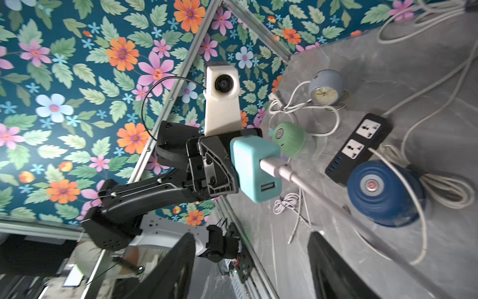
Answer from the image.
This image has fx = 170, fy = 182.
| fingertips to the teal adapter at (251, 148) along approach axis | 39 millimeters |
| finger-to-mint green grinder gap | 369 millimeters |
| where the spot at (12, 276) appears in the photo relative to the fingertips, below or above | below |
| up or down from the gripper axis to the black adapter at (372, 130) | down |
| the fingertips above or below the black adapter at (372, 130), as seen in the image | below |
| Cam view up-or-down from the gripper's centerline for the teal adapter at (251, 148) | up |
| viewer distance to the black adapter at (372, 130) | 352 millimeters |
